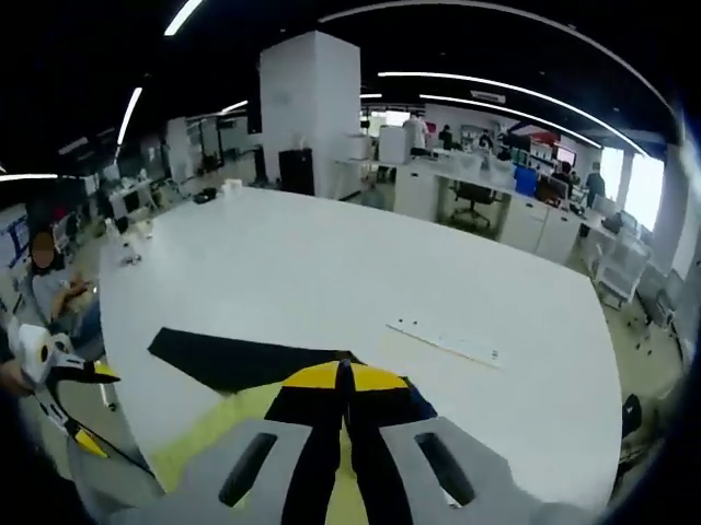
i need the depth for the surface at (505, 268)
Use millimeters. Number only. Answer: 647
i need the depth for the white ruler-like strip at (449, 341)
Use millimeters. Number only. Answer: 435
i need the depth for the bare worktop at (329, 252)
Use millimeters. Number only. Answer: 743
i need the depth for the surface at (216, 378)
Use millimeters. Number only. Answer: 356
